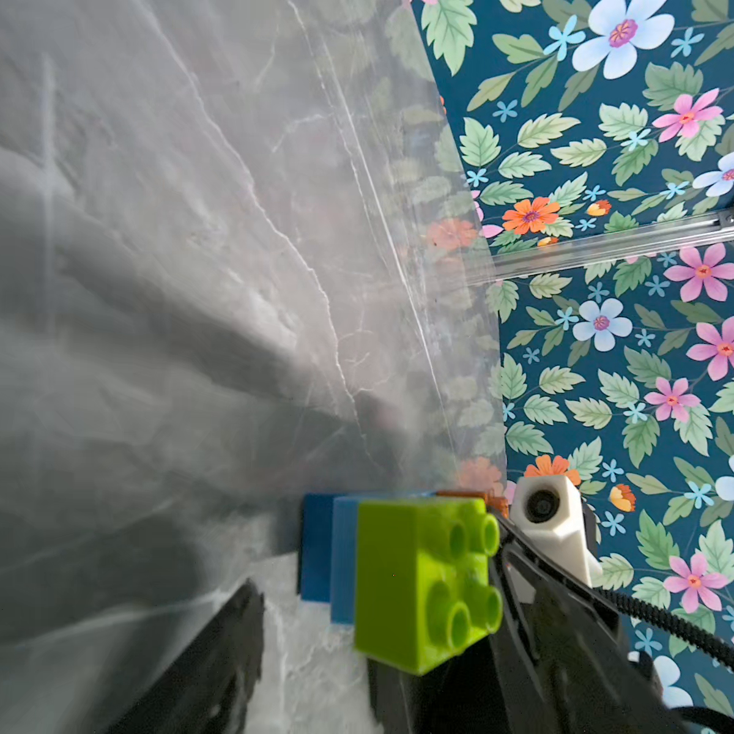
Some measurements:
From the viewpoint of this photo, the lime brick seen at column 428, row 602 is 8.4 cm away.
The left/right gap between the gripper fingers and the lime brick seen at column 428, row 602 measures 0.4 cm right.
